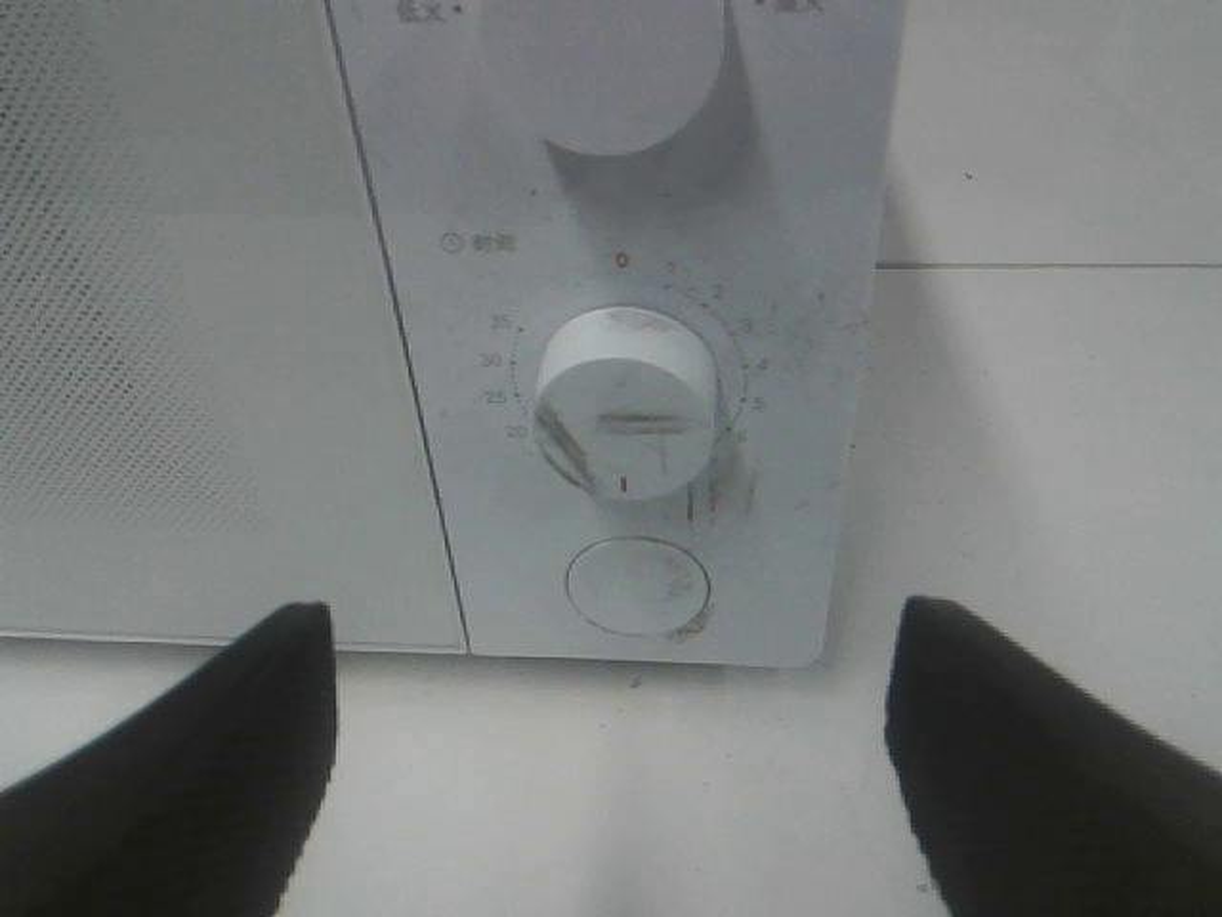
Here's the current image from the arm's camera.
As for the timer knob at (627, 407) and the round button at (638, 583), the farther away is the round button.
